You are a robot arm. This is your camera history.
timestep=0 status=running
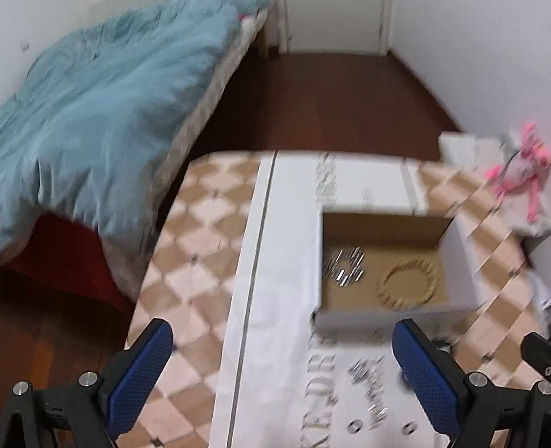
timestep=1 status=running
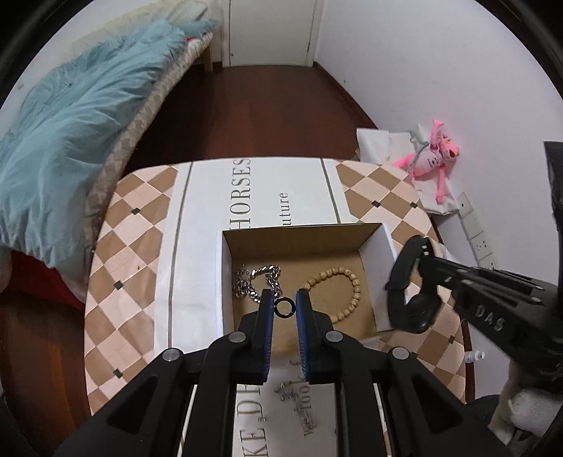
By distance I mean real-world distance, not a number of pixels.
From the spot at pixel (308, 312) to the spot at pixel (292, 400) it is 17.4 cm.
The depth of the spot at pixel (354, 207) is 31.5 cm.
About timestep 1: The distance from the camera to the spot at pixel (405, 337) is 22.9 cm.
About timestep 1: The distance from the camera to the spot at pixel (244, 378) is 6.1 cm.
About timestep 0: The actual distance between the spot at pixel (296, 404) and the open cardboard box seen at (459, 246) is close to 25.2 cm.
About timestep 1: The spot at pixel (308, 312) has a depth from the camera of 9.2 cm.
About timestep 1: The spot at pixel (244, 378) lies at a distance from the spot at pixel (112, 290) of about 26.9 cm.
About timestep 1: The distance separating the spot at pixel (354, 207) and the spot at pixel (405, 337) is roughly 20.3 cm.
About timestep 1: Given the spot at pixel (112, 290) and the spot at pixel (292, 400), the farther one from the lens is the spot at pixel (112, 290).
